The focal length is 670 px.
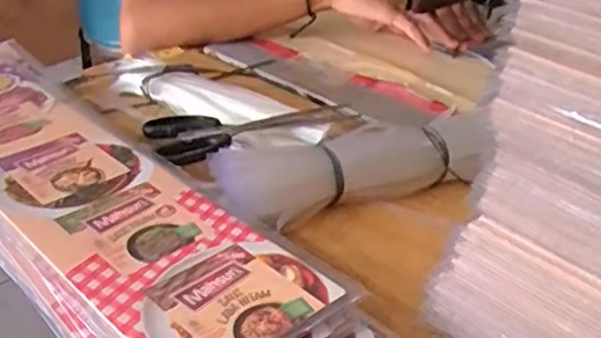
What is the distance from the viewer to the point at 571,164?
0.33m

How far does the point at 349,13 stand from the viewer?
33.61 inches

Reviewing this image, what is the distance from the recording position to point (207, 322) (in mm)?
383

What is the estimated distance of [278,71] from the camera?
0.80 metres

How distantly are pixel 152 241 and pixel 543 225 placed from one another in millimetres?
245

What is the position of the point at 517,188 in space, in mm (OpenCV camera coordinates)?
(114, 11, 365)

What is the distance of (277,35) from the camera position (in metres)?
0.86

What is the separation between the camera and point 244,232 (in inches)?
18.07

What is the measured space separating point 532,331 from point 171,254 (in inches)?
8.84

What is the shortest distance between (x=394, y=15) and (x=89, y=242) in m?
0.52

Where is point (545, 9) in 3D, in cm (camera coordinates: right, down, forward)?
(10.9, -7.0, 32.1)

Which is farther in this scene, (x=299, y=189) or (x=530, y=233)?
(x=299, y=189)

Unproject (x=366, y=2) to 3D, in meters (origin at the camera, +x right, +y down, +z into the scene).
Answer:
(0.076, -0.194, 0.836)

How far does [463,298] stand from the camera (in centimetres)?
40.1

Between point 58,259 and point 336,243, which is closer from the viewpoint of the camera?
point 58,259

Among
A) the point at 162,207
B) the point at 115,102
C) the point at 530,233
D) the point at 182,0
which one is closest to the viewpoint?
the point at 530,233

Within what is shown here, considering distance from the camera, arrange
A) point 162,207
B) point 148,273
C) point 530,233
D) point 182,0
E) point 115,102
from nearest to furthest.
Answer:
point 530,233, point 148,273, point 162,207, point 115,102, point 182,0

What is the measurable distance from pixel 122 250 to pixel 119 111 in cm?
28.6

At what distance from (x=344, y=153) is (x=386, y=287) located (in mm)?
125

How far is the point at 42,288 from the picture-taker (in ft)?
1.38

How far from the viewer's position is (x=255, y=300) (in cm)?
39.9

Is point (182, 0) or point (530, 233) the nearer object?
point (530, 233)

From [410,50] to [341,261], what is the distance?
464mm
